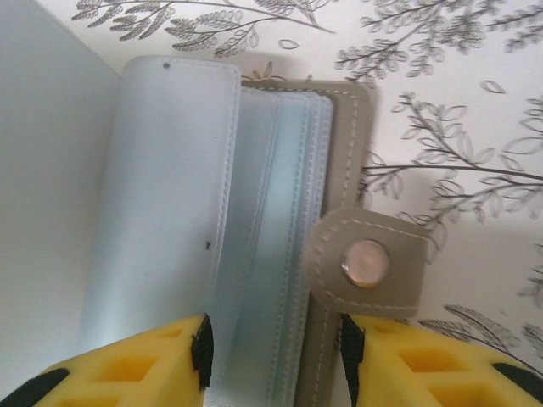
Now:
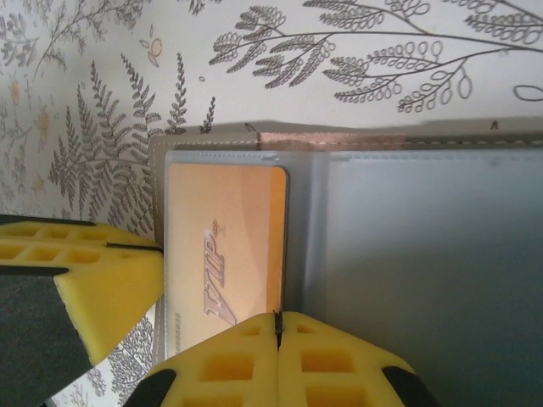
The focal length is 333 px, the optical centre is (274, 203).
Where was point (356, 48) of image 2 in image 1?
[189, 13]
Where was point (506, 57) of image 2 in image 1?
[275, 22]
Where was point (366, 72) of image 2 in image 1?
[195, 29]
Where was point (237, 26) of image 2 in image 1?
out of view
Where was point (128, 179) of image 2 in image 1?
out of view
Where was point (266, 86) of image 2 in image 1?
[121, 39]
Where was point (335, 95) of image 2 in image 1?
[173, 46]
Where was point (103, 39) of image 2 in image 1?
out of view
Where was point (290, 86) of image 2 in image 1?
[140, 39]
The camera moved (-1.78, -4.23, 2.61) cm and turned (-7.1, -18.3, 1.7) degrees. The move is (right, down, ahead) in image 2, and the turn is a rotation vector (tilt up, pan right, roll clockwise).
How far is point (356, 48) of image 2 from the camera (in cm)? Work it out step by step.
Same point in image 1: (189, 13)
Lens distortion: small
With the camera's turn undone = (189, 13) rotated by (7.1, 18.3, -1.7) degrees = (288, -37)
Parallax in y = -37 - 48 = -85 px
Pixels from centre = -37 - 203 = -240 px
Depth = (focal length × move down - pixels from centre × move ahead) / parallax = (333 × (-4.23) - (-240) × 2.61) / (-85) = (-1408.59 - (-626.4)) / (-85) = -782.19 / (-85) = 9.2 cm
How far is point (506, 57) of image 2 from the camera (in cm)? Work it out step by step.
Same point in image 1: (275, 22)
Lens distortion: small
With the camera's turn undone = (275, 22) rotated by (7.1, 18.3, -1.7) degrees = (383, -50)
Parallax in x = 383 - 506 = -123 px
Pixels from centre = 383 - 274 = 109 px
Depth = (focal length × move right - pixels from centre × move ahead) / parallax = (333 × (-1.78) - 109 × 2.61) / (-123) = (-592.74 - 284.49) / (-123) = -877.23 / (-123) = 7.1 cm
